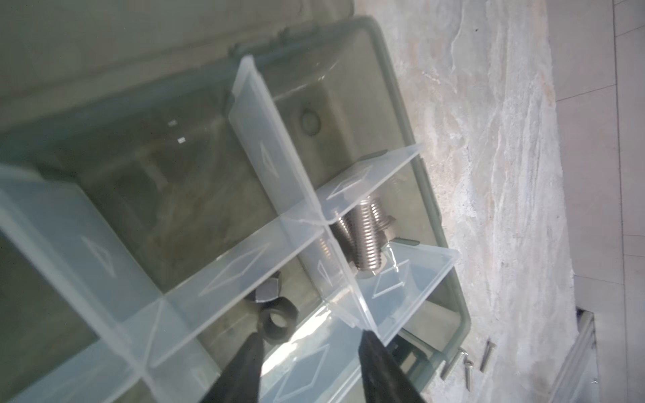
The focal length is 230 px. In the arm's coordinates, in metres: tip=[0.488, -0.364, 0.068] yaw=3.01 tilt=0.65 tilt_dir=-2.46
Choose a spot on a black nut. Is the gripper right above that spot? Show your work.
Black nut: pixel (279, 319)
Going straight down, the gripper lands at: (274, 303)
Offset right in the image ≈ 0.005 m
Offset up in the image ≈ -0.012 m
Image right, in the arm's axes = (cos(yaw), sin(yaw)) = (cos(3.01), sin(3.01)) = (-0.991, 0.131)
Image up, in the arm's axes = (-sin(yaw), cos(yaw)) = (-0.131, -0.991)
Move = offset right × image right + offset up × image up = 0.005 × (-0.991, 0.131) + (-0.012) × (-0.131, -0.991) = (-0.003, 0.013) m
Goal = tip + move = (0.488, -0.364) + (-0.003, 0.013) = (0.485, -0.351) m
Length of the move = √((-0.003)² + 0.013²) = 0.013 m
Lined up (within 0.02 m)? 0.013 < 0.02, so yes
